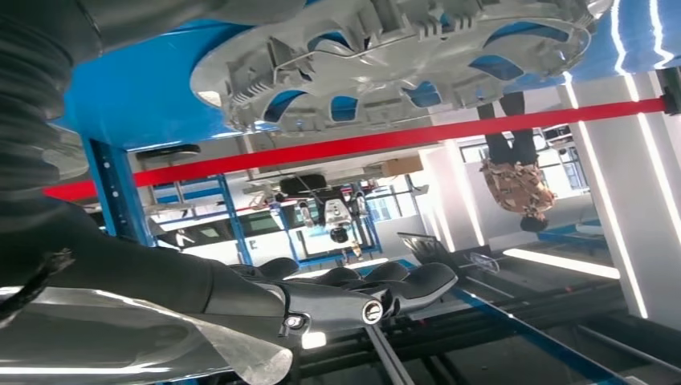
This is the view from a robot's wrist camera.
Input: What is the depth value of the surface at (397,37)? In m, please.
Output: around 0.235 m
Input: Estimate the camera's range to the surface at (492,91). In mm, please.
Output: around 508 mm
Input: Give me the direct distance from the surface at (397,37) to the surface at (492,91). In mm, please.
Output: around 334 mm
